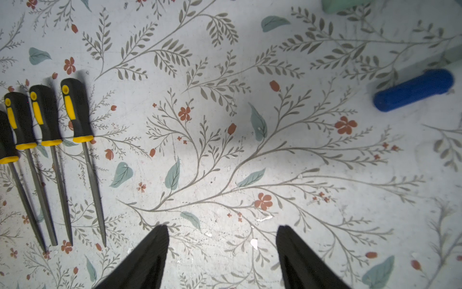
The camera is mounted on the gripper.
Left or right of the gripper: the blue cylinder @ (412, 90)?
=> right
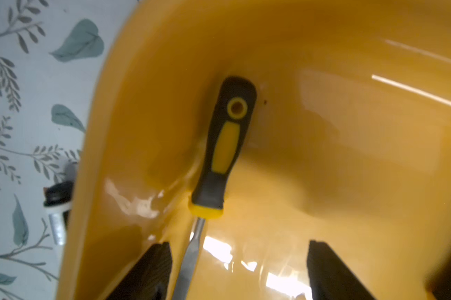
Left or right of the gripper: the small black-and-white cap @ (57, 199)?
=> left
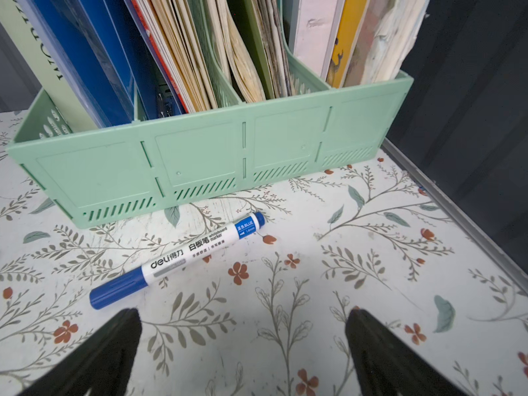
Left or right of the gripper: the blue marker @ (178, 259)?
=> left
